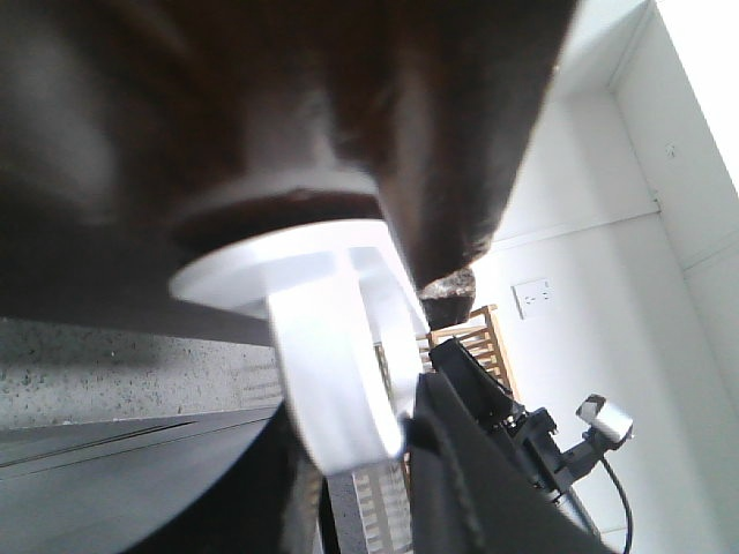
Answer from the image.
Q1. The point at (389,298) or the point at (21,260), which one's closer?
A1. point at (21,260)

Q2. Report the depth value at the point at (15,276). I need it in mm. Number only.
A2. 73

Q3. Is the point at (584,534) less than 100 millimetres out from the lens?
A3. Yes.

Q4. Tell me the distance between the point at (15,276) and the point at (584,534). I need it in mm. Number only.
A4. 76

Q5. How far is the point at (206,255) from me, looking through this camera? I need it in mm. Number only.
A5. 74

